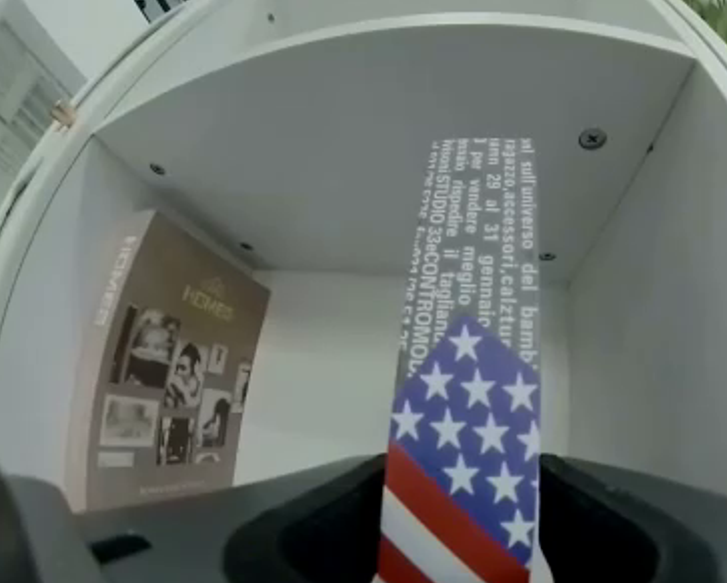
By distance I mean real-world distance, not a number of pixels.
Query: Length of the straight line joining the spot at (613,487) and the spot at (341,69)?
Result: 7.4 inches
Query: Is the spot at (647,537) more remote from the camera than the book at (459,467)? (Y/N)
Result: N
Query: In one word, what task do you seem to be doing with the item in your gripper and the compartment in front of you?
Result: Shelving
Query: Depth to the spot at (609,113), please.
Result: 4.0 inches
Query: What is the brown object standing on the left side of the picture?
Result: It is a book with small black-and-white pictures on its cover.
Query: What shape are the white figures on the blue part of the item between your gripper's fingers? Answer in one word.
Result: Stars
